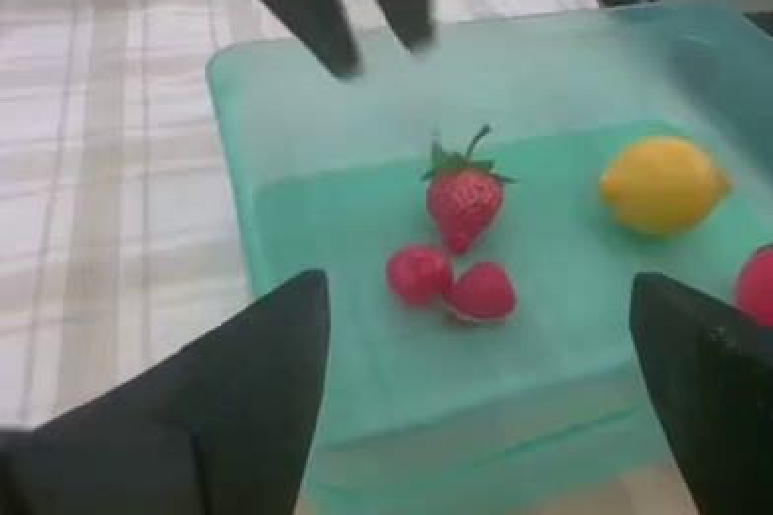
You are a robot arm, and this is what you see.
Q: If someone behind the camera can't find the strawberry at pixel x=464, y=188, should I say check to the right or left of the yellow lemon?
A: left
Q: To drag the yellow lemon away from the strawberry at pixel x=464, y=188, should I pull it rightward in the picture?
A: yes
